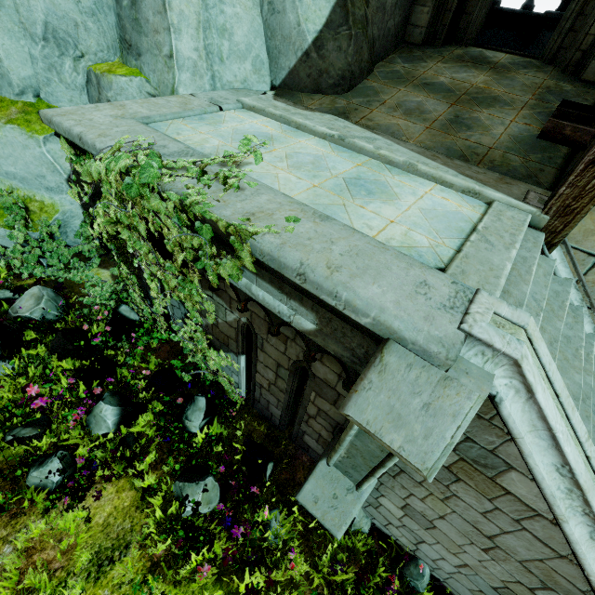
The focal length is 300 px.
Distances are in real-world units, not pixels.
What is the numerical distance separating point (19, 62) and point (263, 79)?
4406mm

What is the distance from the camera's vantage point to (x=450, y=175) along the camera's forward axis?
3.78m

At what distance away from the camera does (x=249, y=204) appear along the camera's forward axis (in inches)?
108

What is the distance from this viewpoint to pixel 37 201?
6.24 metres

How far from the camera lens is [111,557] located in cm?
353

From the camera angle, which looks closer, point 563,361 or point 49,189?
point 563,361

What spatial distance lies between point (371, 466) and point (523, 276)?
2.34m

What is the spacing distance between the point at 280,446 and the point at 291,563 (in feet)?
5.16

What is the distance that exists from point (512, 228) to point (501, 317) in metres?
1.57

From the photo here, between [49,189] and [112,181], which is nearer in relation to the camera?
[112,181]

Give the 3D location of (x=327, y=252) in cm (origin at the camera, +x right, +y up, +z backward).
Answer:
(24, 36, -237)

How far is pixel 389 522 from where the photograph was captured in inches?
153

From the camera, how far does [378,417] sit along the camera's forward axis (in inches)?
74.9

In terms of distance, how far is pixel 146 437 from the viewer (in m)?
4.73

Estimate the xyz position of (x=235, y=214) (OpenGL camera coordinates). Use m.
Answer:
(-0.54, 0.73, -2.59)

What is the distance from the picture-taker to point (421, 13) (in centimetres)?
649

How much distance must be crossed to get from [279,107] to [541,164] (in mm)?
4037

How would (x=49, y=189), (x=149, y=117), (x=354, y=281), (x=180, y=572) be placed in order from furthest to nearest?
(x=49, y=189), (x=149, y=117), (x=180, y=572), (x=354, y=281)

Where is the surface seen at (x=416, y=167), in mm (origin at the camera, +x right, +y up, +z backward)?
(1552, 1698, -3895)

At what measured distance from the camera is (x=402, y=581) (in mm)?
3779

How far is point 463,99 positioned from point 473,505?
20.3ft

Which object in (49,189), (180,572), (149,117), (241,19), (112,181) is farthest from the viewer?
(49,189)
